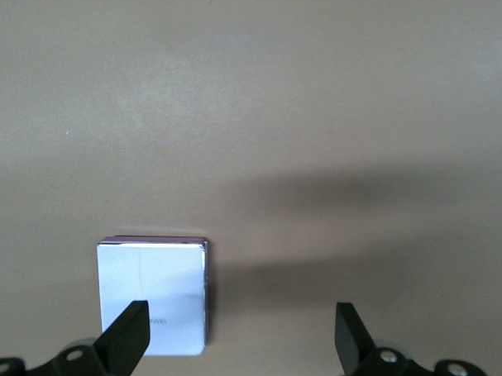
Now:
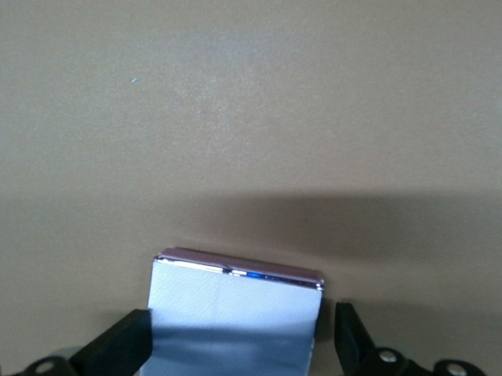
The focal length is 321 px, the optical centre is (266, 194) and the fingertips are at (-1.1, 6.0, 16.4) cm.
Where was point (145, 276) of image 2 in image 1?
[93, 257]
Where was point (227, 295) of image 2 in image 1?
[146, 259]
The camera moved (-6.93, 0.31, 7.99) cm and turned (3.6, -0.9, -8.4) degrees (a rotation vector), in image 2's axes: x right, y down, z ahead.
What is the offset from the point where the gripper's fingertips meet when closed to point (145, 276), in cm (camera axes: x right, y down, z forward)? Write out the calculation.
In image 1: (93, 257)
Lens distortion: small
With the camera's turn undone = (93, 257) rotated by (-3.6, 0.9, 8.4) degrees = (89, 252)
Shift in x = 89 - 145 = -56 px
Pixels from centre = 89 - 266 = -177 px
Depth = (focal length * move right - pixels from centre * move ahead) / shift = (321 * (-6.93) - (-177) * 7.99) / (-56) = (-2224.53 - (-1414.23)) / (-56) = -810.3 / (-56) = 14.5 cm
Right of the camera = (x - centre x) * depth / focal length = (145 - 266) * 14.5 / 321 = -5.5 cm
Down from the camera = (y - centre y) * depth / focal length = (276 - 194) * 14.5 / 321 = 3.7 cm
From the fingertips = (right, down, depth) - fingertips = (-5.5, 3.7, 14.5) - (-1.1, 6.0, 16.4) = (-4.4, -2.3, -1.9) cm
Would closing now pinch that exact spot? no
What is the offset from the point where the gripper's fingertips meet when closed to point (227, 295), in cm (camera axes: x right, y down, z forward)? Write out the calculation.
In image 1: (146, 259)
Lens distortion: small
With the camera's turn undone = (146, 259) rotated by (-3.6, 0.9, 8.4) degrees = (140, 262)
Shift in x = 140 - 227 = -87 px
Pixels from centre = 140 - 266 = -126 px
Depth = (focal length * move right - pixels from centre * move ahead) / shift = (321 * (-6.93) - (-126) * 7.99) / (-87) = (-2224.53 - (-1006.74)) / (-87) = -1217.79 / (-87) = 14.0 cm
Right of the camera = (x - centre x) * depth / focal length = (227 - 266) * 14.0 / 321 = -1.7 cm
Down from the camera = (y - centre y) * depth / focal length = (295 - 194) * 14.0 / 321 = 4.4 cm
From the fingertips = (right, down, depth) - fingertips = (-1.7, 4.4, 14.0) - (-1.1, 6.0, 16.4) = (-0.6, -1.6, -2.4) cm
Would closing now pinch that exact spot? no
